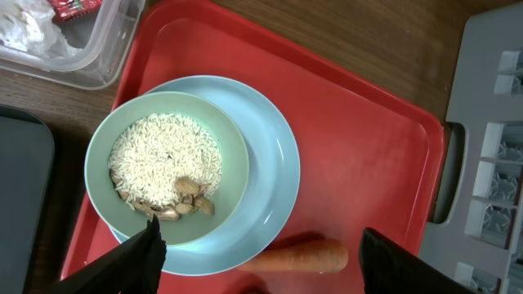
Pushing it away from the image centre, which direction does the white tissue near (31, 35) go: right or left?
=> left
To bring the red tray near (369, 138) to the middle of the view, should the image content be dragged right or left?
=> left
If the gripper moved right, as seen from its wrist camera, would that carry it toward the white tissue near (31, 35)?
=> no
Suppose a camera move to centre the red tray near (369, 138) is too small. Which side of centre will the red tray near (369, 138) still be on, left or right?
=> right
